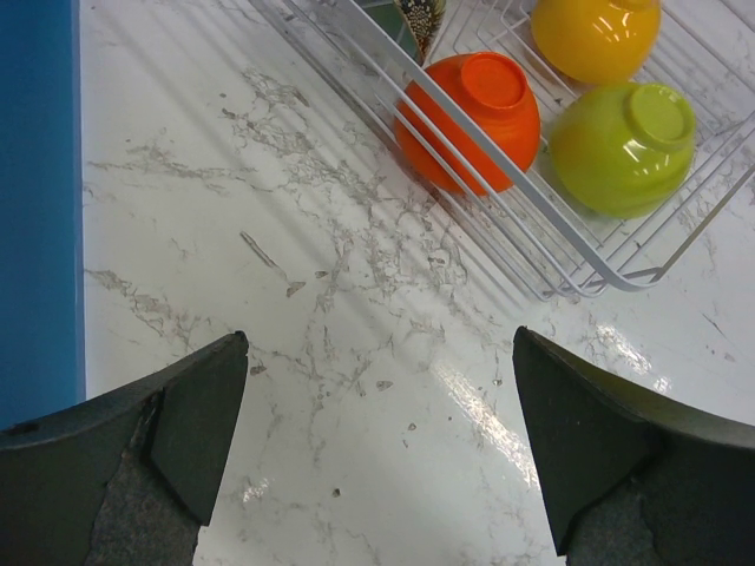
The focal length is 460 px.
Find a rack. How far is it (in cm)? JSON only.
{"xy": [570, 236], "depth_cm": 33.8}
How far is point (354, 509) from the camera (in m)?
0.29
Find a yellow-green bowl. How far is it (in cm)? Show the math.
Position in the image: (622, 142)
Opposite edges: (574, 196), (677, 93)
Span in the image = sqrt((677 - 574)^2 + (196 - 93)^2) = 146 px
Physical span ≈ 10.0 cm
Distance from the camera = focal length * physical span / span in the image = 460 * 10.0 / 146 = 31.5 cm
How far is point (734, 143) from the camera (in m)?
0.44
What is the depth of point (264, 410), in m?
0.30
